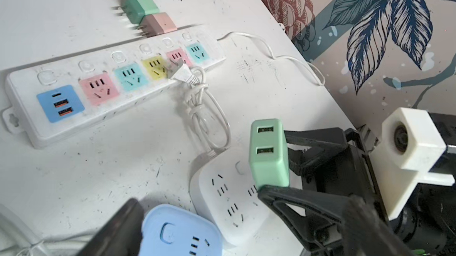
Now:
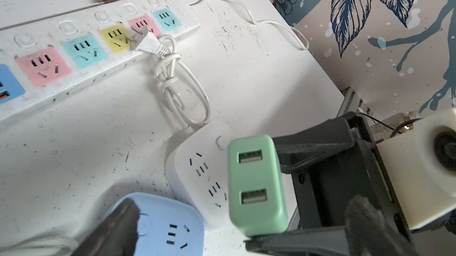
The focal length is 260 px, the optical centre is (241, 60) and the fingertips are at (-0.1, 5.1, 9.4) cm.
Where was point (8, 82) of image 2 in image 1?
[72, 100]
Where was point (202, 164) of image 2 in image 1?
[223, 186]
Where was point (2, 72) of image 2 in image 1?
[68, 91]
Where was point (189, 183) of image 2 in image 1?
[210, 201]
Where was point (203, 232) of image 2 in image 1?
[221, 250]
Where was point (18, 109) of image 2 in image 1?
[78, 123]
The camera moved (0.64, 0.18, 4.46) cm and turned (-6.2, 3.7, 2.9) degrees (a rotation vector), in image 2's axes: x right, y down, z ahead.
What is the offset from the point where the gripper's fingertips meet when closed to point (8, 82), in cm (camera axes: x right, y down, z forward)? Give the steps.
In image 1: (72, 100)
Lens distortion: small
Corrected for the turn = (72, 100) rotated by (6.2, -3.7, -2.9) degrees = (51, 82)
Parallax in x = 51 - 8 = 43 px
Pixels from centre = 51 - 241 = -190 px
Depth = (focal length · move right - pixels from centre · move ahead) / parallax = (260 · 0.64 - (-190) · 4.46) / 43 = (166.4 - (-847.4)) / 43 = 1013.8 / 43 = 23.6 cm
Right of the camera = (x - centre x) · depth / focal length = (8 - 241) · 23.6 / 260 = -21.1 cm
Down from the camera = (y - centre y) · depth / focal length = (82 - 60) · 23.6 / 260 = 2.0 cm
Offset = (right, down, depth) - fingertips = (-21.1, 2.0, 23.6) - (-0.1, 5.1, 9.4) = (-21.0, -3.1, 14.2) cm
Would the fingertips close on that exact spot? no
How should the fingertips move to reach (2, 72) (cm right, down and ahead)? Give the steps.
In image 1: (68, 91)
Lens distortion: small
Corrected for the turn = (68, 91) rotated by (6.2, -3.7, -2.9) degrees = (46, 73)
Parallax in x = 46 - 2 = 44 px
Pixels from centre = 46 - 241 = -195 px
Depth = (focal length · move right - pixels from centre · move ahead) / parallax = (260 · 0.64 - (-195) · 4.46) / 44 = (166.4 - (-869.7)) / 44 = 1036.1 / 44 = 23.5 cm
Right of the camera = (x - centre x) · depth / focal length = (2 - 241) · 23.5 / 260 = -21.6 cm
Down from the camera = (y - centre y) · depth / focal length = (72 - 60) · 23.5 / 260 = 1.1 cm
Offset = (right, down, depth) - fingertips = (-21.6, 1.1, 23.5) - (-0.1, 5.1, 9.4) = (-21.5, -4.0, 14.1) cm
Would the fingertips close on that exact spot? no
